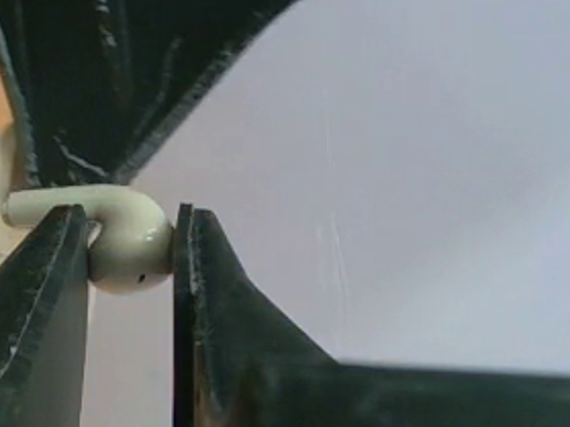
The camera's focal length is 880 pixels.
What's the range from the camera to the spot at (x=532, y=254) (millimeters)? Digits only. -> 631
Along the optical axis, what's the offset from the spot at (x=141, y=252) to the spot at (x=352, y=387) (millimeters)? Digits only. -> -108
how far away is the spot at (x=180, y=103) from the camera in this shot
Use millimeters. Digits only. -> 165
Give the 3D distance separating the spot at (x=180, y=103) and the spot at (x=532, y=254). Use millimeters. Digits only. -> 503
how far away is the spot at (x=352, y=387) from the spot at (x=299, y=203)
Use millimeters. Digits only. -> 660
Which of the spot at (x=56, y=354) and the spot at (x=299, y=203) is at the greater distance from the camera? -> spot at (x=299, y=203)
